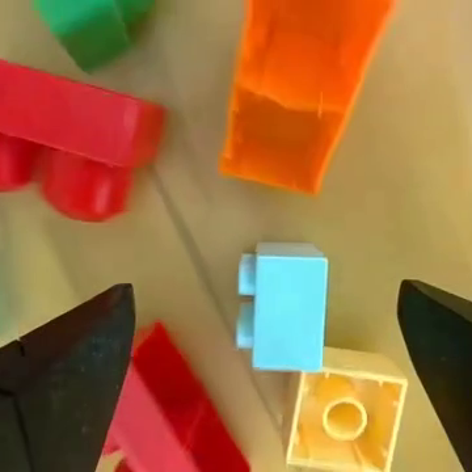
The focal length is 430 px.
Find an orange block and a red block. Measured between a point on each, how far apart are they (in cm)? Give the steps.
Orange block: at (310, 39), depth ≈ 10.3 cm
Red block: at (33, 118), depth ≈ 11.3 cm
Offset across the image ≈ 7.4 cm
Depth offset = 11.3 − 10.3 = 1.0 cm
Straight-line distance = √(offset across the image² + depth offset²) = √(7.4² + 1.0²) = 7.5 cm
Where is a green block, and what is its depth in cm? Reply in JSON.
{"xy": [95, 25], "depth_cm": 11.7}
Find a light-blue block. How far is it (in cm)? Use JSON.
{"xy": [283, 273], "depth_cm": 11.2}
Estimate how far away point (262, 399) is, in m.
0.152
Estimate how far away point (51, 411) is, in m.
0.066
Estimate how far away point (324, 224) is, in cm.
14.7
